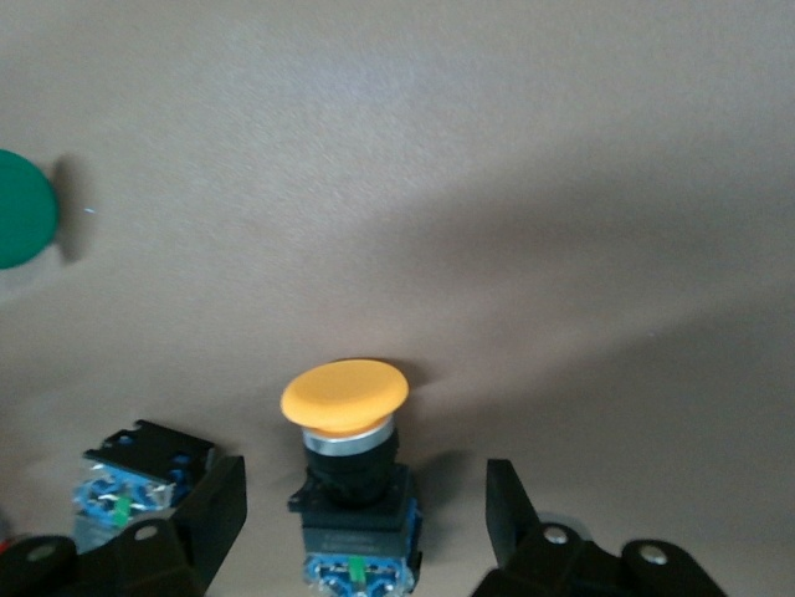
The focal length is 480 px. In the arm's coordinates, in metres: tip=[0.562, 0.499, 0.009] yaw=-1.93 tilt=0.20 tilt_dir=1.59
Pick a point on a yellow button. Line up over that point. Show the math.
Yellow button: pixel (340, 397)
Going straight down, the gripper lands at: (369, 475)
Offset right in the picture ≈ -0.004 m
Offset up in the picture ≈ 0.034 m
Picture right, in the arm's axes = (cos(yaw), sin(yaw)) = (cos(-1.93), sin(-1.93)) = (-0.352, -0.936)
Picture up, in the arm's axes = (-sin(yaw), cos(yaw)) = (0.936, -0.352)
Move = offset right × picture right + offset up × picture up = -0.004 × (-0.352, -0.936) + 0.034 × (0.936, -0.352) = (0.033, -0.008) m
New position = tip + move = (0.562, 0.499) + (0.033, -0.008) = (0.595, 0.491) m
Distance to move = √(0.033² + (-0.008)²) = 0.034 m
Lined up before moving (within 0.02 m)? 0.034 ≥ 0.02, so no
